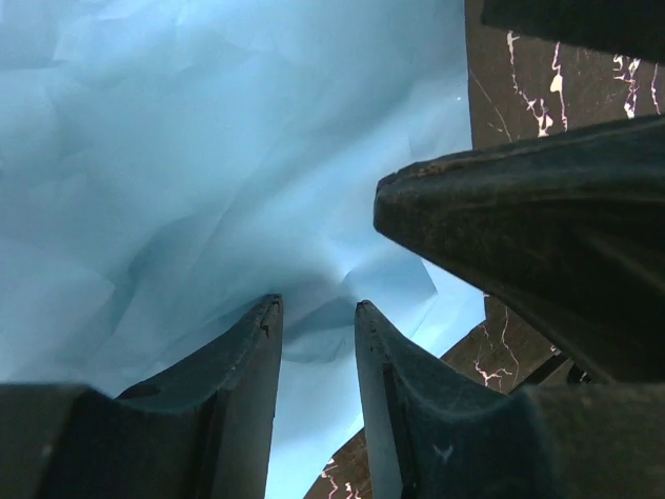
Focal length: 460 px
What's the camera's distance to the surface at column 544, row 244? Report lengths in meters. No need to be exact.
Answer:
I'd say 0.07m.
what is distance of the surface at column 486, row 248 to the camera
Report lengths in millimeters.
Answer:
About 77mm.
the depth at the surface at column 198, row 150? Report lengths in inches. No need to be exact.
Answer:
Estimated at 4in.
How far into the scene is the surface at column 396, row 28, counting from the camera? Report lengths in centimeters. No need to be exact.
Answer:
Around 13cm.
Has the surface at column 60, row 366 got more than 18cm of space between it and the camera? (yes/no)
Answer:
no
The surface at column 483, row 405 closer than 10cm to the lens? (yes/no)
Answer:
yes
